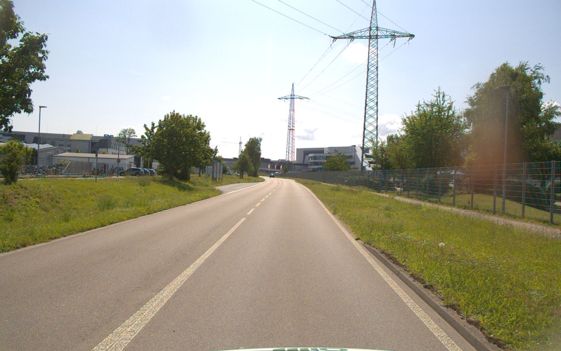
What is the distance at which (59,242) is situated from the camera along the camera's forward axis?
10.3 meters

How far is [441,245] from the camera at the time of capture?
9.15m

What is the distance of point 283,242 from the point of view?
10828 millimetres

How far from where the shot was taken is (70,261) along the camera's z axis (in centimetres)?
821

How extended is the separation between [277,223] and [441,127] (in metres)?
23.8

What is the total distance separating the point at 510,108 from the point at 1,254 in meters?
27.8

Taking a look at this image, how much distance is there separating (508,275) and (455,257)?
1183 mm

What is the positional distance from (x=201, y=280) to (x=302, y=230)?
21.9ft

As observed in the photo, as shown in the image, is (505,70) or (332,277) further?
(505,70)

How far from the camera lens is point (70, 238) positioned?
11.0 meters

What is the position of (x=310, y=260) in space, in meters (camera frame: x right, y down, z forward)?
(0.47, 1.52, 8.56)

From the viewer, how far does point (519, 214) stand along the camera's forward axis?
58.9 ft

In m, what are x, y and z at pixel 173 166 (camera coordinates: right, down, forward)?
(-9.17, -0.45, 38.59)

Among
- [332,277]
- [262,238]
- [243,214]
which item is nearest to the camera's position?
[332,277]

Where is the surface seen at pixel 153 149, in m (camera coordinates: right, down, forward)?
(-10.62, -1.82, 38.08)

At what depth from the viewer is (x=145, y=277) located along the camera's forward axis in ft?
23.0

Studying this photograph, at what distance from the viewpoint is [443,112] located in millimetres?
37861

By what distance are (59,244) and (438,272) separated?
7.78 meters

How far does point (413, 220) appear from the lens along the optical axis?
55.1ft

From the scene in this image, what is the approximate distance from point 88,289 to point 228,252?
344 cm

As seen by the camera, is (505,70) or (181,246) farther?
(505,70)

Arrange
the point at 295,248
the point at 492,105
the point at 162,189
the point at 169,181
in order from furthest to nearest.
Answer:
1. the point at 169,181
2. the point at 162,189
3. the point at 492,105
4. the point at 295,248
